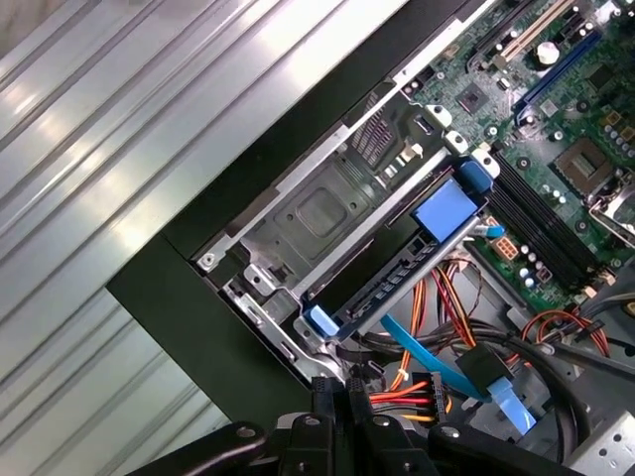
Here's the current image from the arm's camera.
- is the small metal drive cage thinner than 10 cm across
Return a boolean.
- True
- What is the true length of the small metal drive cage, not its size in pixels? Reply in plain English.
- 13.7 cm or so.
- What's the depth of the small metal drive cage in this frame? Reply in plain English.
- 35.1 cm from the camera.
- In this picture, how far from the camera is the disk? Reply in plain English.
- That's 20.5 cm.
